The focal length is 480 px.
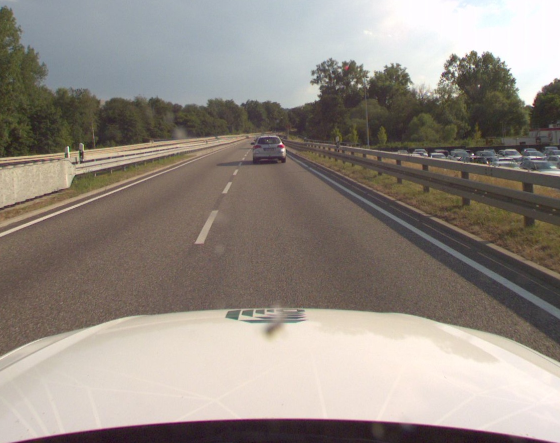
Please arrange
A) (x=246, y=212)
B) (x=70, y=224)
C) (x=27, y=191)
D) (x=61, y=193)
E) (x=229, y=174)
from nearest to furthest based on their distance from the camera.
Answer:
(x=70, y=224) < (x=246, y=212) < (x=27, y=191) < (x=61, y=193) < (x=229, y=174)

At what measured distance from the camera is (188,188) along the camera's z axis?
50.1ft

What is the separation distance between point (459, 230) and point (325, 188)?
7.49 m

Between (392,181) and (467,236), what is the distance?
7193 mm

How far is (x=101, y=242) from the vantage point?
723 centimetres

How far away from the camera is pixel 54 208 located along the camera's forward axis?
1039 cm

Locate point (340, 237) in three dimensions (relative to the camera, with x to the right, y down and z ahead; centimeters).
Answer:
(90, 21, 744)

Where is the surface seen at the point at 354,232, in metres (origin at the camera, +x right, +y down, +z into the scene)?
(1.16, 0.14, 7.78)

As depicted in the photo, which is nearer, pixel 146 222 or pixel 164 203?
pixel 146 222

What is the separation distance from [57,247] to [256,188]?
859 cm

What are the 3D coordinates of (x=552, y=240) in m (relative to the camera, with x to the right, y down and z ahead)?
(3.36, 0.20, 6.29)

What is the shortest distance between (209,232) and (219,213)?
1.92 meters

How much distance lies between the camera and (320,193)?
44.3 ft

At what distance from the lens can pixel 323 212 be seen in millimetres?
9991

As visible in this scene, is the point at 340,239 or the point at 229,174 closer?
the point at 340,239

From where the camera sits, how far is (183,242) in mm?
7255

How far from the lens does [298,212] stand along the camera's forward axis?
9.91m

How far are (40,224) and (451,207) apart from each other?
7505mm

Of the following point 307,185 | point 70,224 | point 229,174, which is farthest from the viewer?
point 229,174

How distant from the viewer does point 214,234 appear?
7.68 metres

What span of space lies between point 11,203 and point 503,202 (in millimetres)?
9176

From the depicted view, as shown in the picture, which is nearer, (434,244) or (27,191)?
(434,244)

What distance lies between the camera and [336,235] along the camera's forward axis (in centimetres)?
766
